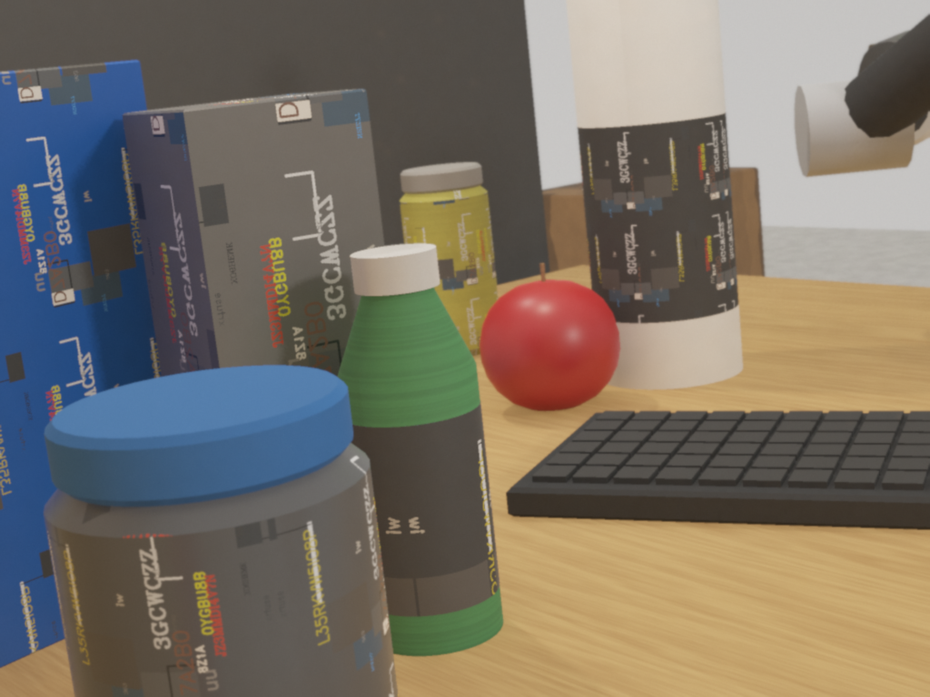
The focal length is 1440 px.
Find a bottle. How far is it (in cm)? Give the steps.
Location: (422, 454)
Edge pixels: (381, 247), (463, 650)
Apparent span = sqrt((463 - 381)^2 + (650 - 247)^2) = 411 px
Physical span ≈ 14.4 cm
Depth = focal length * physical span / apparent span = 1440 * 14.4 / 411 = 50.5 cm
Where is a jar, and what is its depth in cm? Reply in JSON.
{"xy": [458, 237], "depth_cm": 97.3}
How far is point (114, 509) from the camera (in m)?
0.304
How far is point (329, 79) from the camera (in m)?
1.220
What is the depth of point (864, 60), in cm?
99.2
